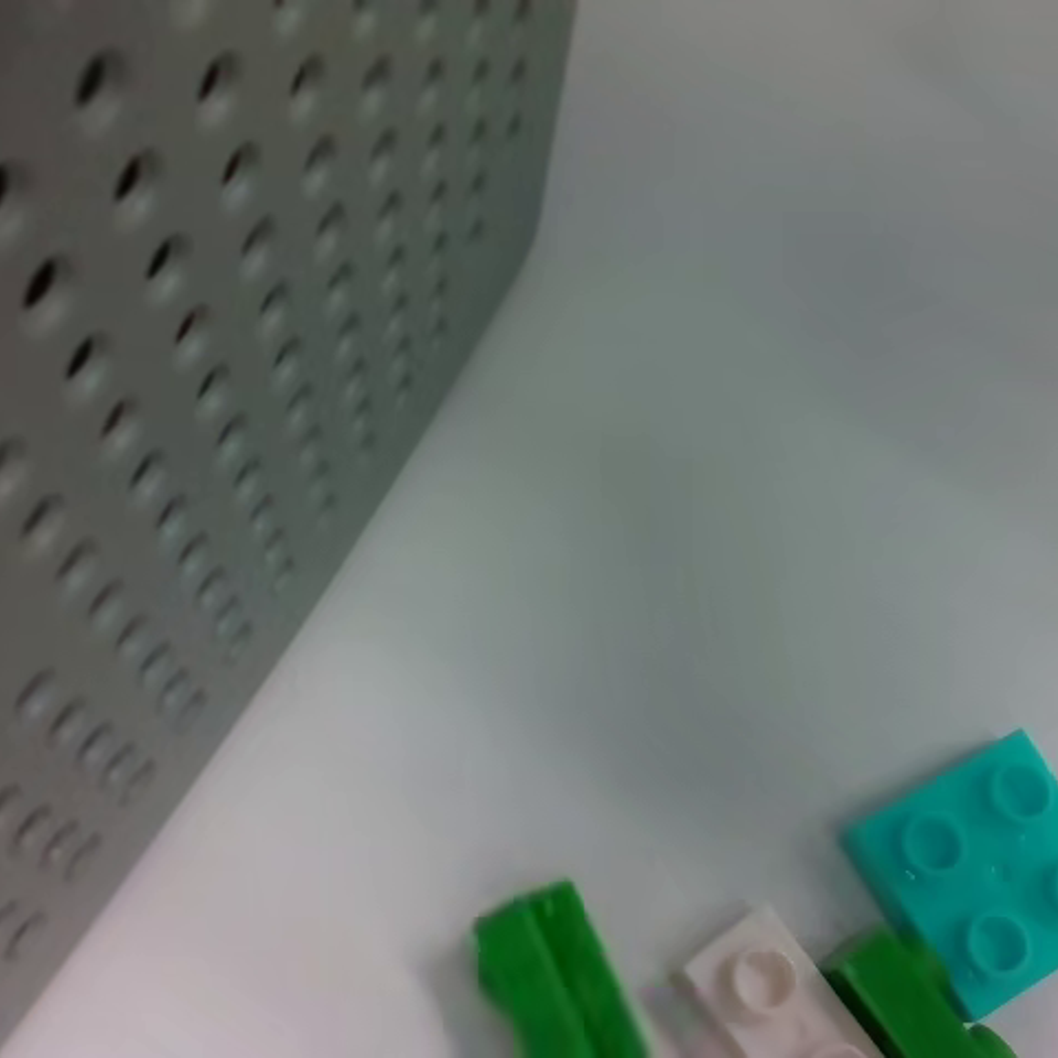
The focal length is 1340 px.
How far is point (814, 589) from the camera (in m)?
0.214
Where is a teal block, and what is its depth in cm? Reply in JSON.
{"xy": [984, 860], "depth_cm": 19.3}
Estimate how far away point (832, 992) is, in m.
0.185
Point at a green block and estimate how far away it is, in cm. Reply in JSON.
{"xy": [543, 964], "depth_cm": 17.9}
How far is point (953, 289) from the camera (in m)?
0.234
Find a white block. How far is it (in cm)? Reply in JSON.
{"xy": [757, 981], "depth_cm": 18.5}
